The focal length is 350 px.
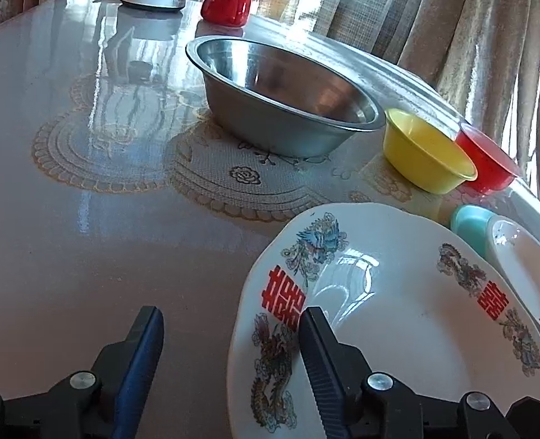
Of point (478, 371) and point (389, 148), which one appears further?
point (389, 148)

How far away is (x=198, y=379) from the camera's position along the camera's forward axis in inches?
4.89

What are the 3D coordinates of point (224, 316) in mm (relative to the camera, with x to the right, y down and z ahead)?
(-20, 44, 149)

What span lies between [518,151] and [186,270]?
1.464 m

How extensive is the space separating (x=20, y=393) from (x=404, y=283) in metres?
0.192

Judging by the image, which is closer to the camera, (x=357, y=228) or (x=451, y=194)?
(x=357, y=228)

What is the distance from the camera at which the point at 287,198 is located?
230 millimetres

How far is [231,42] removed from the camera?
286mm

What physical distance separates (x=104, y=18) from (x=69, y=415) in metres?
0.558

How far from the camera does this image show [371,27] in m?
1.045

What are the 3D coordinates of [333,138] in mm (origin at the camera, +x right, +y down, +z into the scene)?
(47, -59, 247)

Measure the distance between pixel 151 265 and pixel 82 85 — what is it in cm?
20.5

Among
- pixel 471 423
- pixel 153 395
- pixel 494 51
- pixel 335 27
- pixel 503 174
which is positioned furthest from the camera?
pixel 335 27

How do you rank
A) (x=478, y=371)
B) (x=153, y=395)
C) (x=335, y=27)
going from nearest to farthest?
(x=153, y=395) < (x=478, y=371) < (x=335, y=27)

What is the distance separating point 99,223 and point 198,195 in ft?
0.206

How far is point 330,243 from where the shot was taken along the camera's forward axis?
6.30 inches

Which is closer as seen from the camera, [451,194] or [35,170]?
[35,170]

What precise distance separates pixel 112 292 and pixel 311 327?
0.290 feet

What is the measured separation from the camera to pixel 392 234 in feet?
0.602

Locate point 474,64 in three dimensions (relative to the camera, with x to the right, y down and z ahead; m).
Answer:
(0.659, -0.480, 0.871)

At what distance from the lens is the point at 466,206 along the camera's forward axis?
301 mm

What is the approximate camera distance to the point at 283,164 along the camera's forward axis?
0.854 ft

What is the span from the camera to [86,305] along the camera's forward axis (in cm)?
12.7
